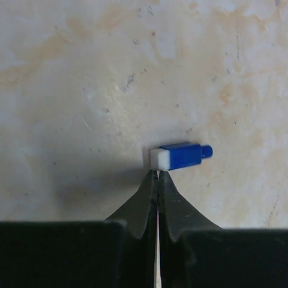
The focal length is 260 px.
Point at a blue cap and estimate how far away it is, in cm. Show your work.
Position in the image: (180, 156)
Endpoints: (179, 144), (183, 167)
Apparent size = sqrt((183 - 179)^2 + (167 - 144)^2) = 23 px
True size ≈ 1.4 cm
Depth = focal length * true size / apparent size = 260 * 1.4 / 23 = 15.8 cm
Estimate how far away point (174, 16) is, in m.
0.148
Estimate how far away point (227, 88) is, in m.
0.177
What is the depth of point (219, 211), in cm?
18.8
